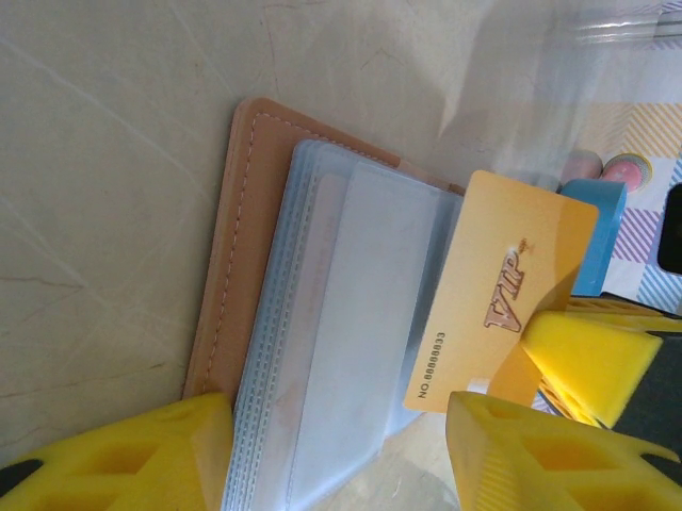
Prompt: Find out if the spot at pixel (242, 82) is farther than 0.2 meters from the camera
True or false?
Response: false

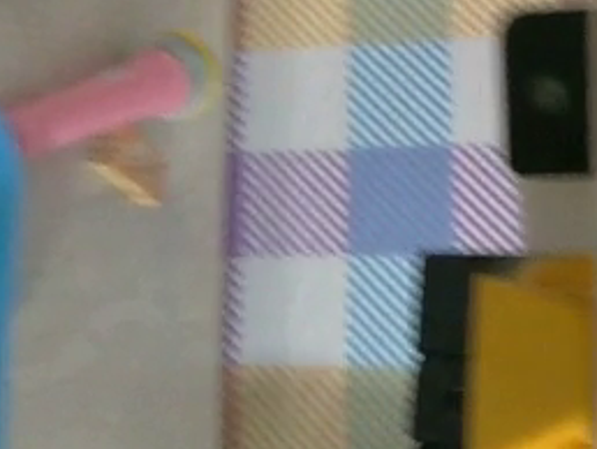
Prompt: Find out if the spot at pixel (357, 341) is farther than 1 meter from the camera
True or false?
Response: false

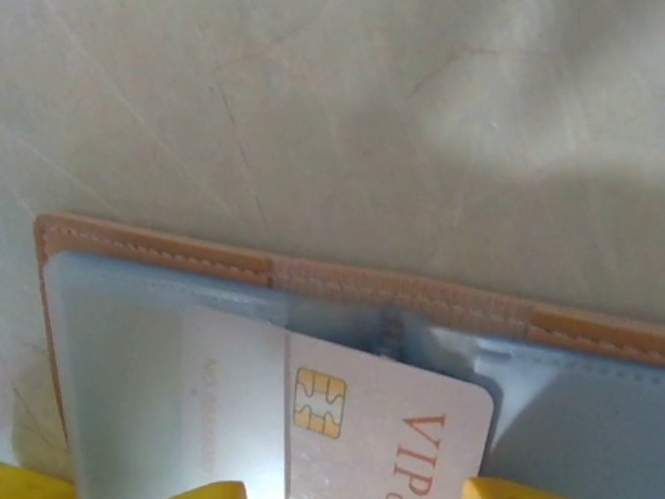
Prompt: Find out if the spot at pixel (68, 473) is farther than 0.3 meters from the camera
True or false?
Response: false

